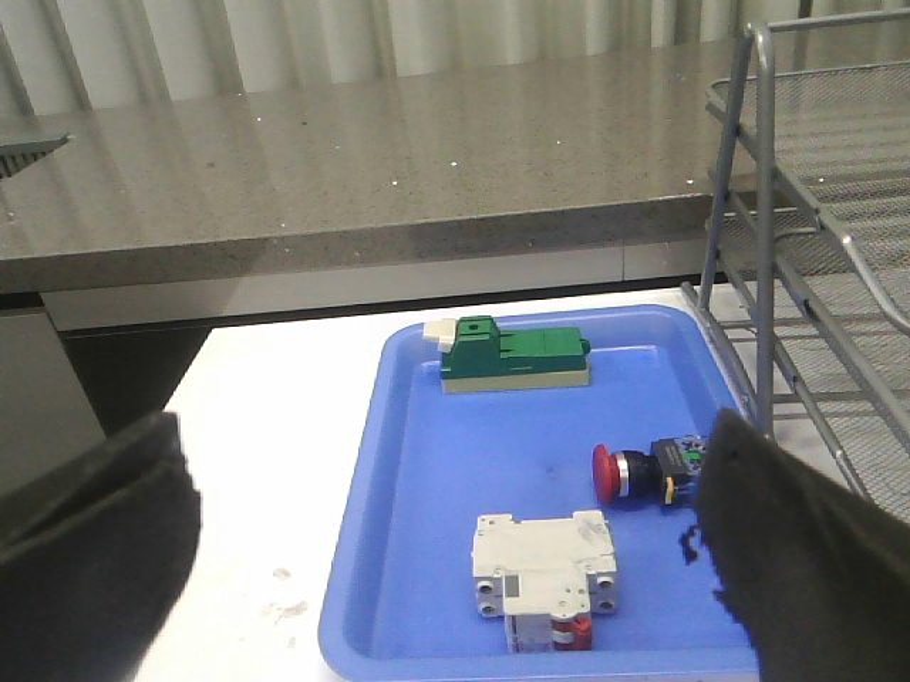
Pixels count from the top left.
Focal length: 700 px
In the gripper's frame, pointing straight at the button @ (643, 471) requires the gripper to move down.
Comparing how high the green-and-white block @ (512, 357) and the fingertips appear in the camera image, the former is higher.
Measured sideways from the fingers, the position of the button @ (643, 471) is 11.9 cm to the right.
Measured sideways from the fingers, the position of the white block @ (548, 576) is 5.1 cm to the right.
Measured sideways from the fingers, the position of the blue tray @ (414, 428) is 2.6 cm to the left.
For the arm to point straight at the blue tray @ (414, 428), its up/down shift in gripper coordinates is 19.7 cm down.
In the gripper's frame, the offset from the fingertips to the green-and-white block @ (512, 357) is 5.0 cm to the right, 15.1 cm down and 39.9 cm forward.
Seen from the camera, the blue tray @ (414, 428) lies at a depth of 53.1 cm.
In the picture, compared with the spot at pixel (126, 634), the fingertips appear higher.
